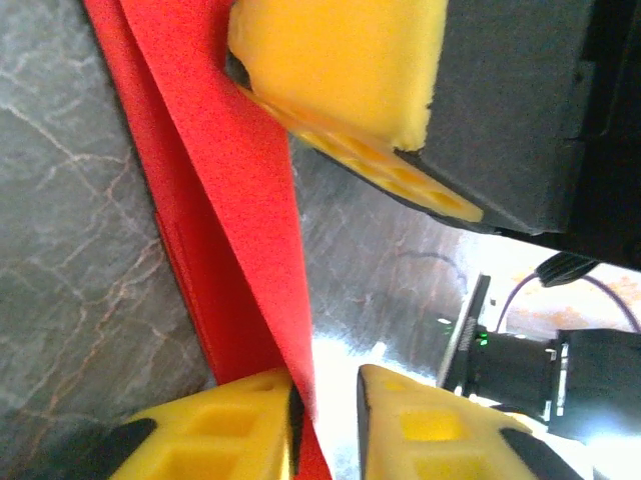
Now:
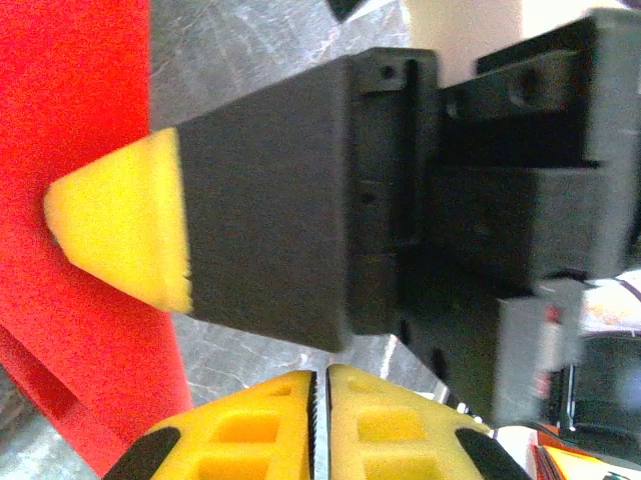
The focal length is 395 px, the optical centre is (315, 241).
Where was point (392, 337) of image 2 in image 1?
[422, 303]
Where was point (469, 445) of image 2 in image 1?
on the gripper
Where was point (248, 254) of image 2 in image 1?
[488, 94]
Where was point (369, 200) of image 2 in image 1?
[578, 80]
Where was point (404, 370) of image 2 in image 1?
[425, 340]
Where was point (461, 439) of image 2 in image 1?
on the gripper
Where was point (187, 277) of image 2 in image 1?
[424, 107]
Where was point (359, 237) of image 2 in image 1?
[566, 112]
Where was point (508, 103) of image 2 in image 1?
moved
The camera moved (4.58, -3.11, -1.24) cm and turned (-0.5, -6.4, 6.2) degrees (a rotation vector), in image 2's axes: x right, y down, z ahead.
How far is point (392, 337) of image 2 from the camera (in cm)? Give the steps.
In image 1: (422, 303)
Lens distortion: small
With the camera's turn undone = (422, 303) rotated by (0.5, 6.4, -6.2) degrees = (477, 287)
Parallax in x = 477 - 392 = 85 px
Pixels from centre = 477 - 315 = 162 px
Depth = (focal length * move right - pixels from centre * move ahead) / parallax = (395 * 4.58 - 162 * (-1.24)) / 85 = (1809.1 - (-200.88)) / 85 = 2009.98 / 85 = 23.6 cm
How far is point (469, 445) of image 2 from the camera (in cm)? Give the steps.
In image 1: it moves with the camera, so can't triangulate
Depth ~ 5.8 cm
